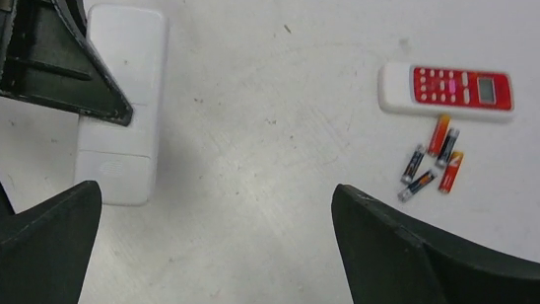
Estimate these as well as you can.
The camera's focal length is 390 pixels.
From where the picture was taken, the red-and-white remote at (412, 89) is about 39cm away.
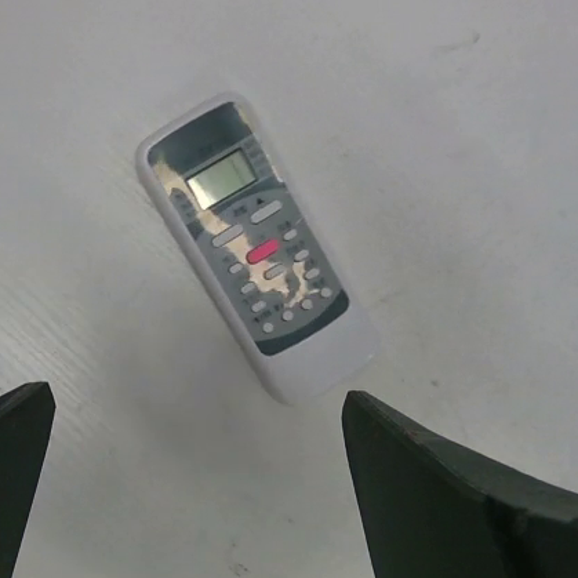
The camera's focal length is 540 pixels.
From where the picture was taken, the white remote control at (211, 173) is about 23cm away.
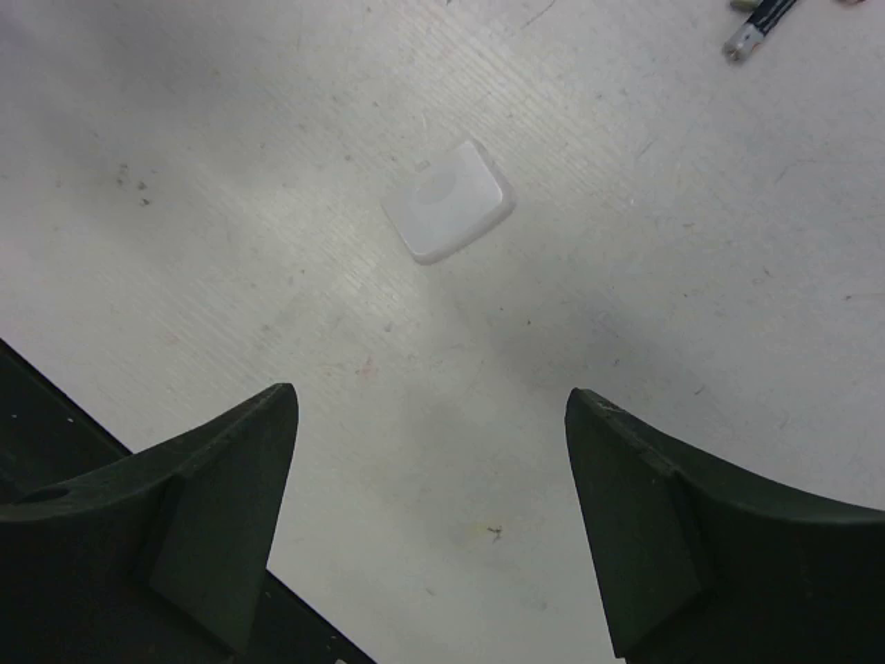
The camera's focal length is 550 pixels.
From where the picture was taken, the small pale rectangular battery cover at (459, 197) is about 23cm away.
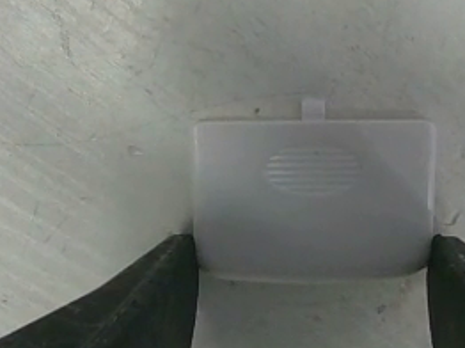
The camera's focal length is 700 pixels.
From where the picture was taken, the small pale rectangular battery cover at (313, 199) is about 14cm away.
